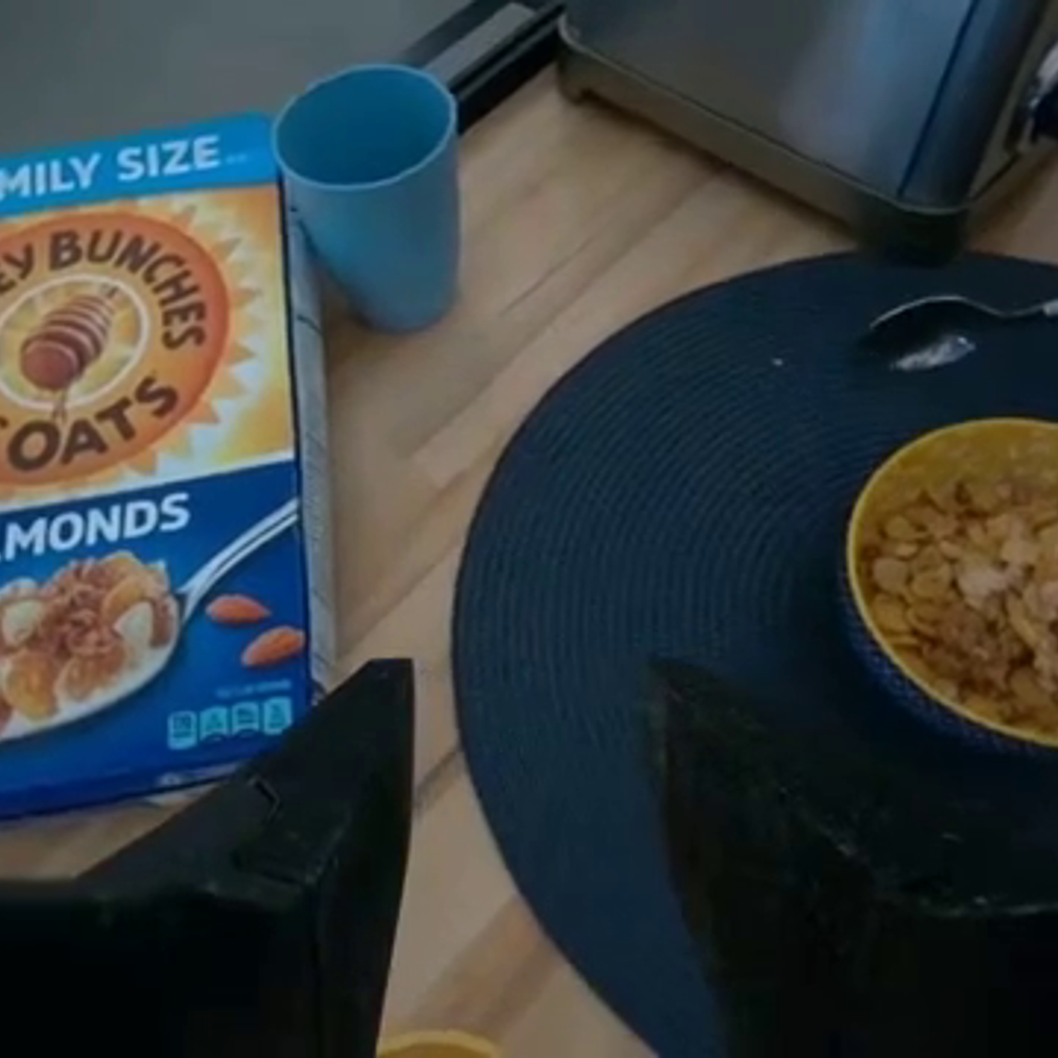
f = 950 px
**How long is the blue cup in reality?**
0.112 m.

**Not the length, the width: how wide is the blue cup?**
0.072 m.

**Between the cereal box seen at (57, 642) and the blue cup seen at (371, 121), what's the distance?**
0.263 m.

**How far away does the cereal box sit from the point where this was shot?**
0.352 m.

